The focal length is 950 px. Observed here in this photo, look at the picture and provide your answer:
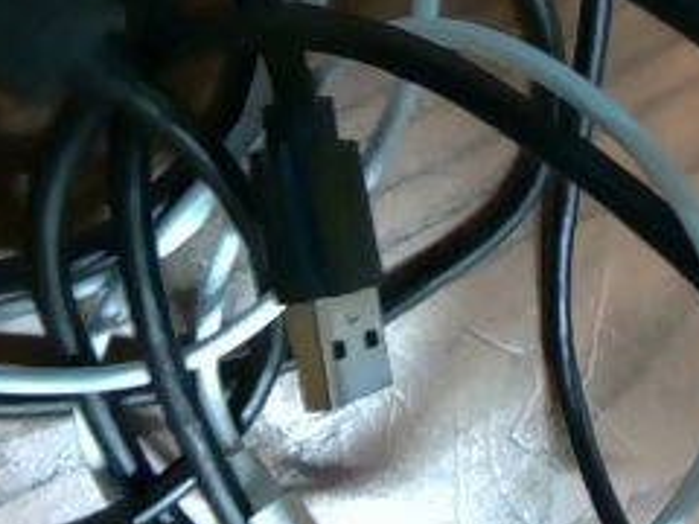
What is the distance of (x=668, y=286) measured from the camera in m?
0.17

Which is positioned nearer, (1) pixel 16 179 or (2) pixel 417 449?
(1) pixel 16 179

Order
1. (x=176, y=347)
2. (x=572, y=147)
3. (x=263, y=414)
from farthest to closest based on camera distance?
1. (x=263, y=414)
2. (x=176, y=347)
3. (x=572, y=147)

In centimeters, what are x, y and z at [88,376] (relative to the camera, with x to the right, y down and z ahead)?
(-3.1, 1.4, 12.3)

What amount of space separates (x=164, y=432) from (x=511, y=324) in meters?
0.06

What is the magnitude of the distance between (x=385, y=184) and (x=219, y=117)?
0.04 metres

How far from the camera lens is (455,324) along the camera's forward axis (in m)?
0.16

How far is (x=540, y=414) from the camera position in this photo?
17.0cm

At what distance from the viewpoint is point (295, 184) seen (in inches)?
4.12

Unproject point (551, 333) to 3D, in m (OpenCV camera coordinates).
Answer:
(0.035, 0.012, 0.162)

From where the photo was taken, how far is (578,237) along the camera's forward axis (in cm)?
15.9

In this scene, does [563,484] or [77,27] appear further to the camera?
[563,484]

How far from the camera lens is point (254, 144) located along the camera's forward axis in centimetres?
11.6

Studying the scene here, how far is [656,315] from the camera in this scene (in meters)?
0.17

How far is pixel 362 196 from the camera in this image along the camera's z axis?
0.11 metres

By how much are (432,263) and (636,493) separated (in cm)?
7.0

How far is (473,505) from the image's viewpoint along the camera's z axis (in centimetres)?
17.3

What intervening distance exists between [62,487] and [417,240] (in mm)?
64

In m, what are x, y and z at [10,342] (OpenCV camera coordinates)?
(-0.045, 0.011, 0.139)

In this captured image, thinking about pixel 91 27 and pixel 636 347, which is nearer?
pixel 91 27

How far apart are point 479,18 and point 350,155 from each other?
0.05 metres

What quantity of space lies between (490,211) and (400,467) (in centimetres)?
4.7

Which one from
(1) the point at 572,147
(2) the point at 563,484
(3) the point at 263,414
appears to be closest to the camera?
(1) the point at 572,147
